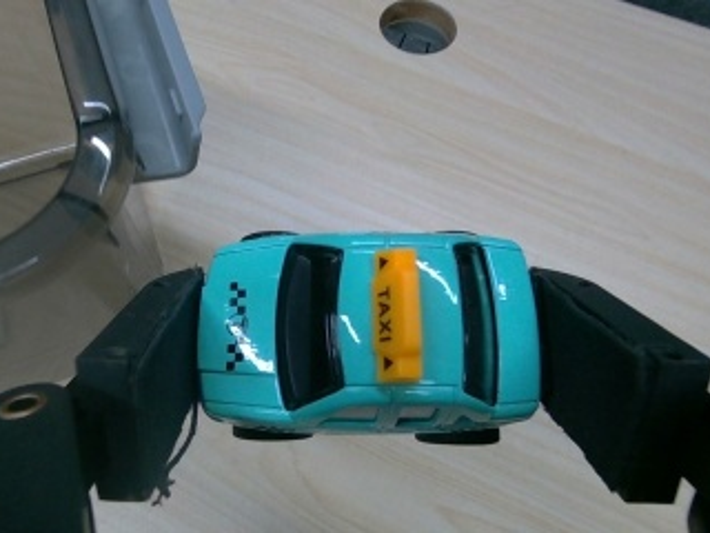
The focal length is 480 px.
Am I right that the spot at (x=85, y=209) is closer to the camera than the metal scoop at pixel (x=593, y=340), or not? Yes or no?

The camera can't see the metal scoop from here.

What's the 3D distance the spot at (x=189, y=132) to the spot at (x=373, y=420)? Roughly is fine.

100 mm

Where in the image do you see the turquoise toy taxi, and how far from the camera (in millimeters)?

(x=367, y=334), 74 mm

